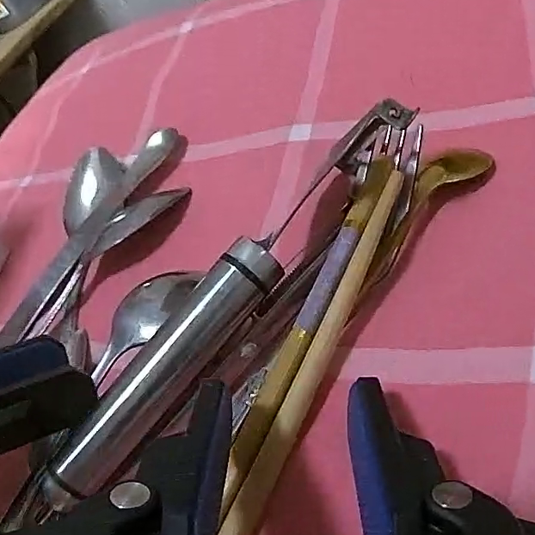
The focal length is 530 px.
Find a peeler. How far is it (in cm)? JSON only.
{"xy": [185, 335], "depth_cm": 13.5}
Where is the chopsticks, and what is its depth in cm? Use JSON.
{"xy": [331, 318], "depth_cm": 12.4}
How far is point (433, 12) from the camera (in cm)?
20.4
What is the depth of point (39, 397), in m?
0.123
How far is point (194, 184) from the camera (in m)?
0.216
